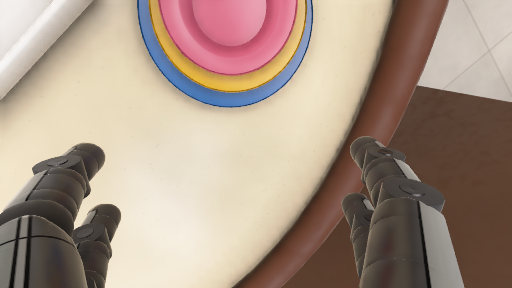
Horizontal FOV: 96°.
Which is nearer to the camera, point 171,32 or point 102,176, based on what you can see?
point 171,32

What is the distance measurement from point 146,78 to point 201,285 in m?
0.240

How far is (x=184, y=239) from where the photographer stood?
0.251 metres

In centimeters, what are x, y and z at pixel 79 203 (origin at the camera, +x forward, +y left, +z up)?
(8.5, 6.4, -2.2)

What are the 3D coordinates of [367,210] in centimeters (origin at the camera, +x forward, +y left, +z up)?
(12.7, -6.0, -3.6)

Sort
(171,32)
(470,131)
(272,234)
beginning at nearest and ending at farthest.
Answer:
(171,32) < (272,234) < (470,131)

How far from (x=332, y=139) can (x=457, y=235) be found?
1.589 ft

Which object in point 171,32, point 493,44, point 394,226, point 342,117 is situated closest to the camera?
point 394,226

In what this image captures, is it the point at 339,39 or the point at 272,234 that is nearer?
the point at 339,39

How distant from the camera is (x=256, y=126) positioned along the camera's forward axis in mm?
212

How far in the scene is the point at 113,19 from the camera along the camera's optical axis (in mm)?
172

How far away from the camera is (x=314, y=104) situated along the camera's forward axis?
0.685 feet

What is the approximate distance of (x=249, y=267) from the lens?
274mm

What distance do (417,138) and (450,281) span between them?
83.3cm

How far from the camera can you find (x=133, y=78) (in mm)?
188

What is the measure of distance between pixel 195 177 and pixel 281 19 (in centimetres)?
15.5

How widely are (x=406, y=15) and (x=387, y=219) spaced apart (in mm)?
179

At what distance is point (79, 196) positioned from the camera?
8.6cm

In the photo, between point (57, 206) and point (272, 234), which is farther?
point (272, 234)

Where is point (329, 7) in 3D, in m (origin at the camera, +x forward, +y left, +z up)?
(0.182, -0.057, 0.106)

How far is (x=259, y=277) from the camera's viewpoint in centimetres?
26.4

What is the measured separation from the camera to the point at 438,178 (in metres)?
0.601

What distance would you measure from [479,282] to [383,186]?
551 millimetres
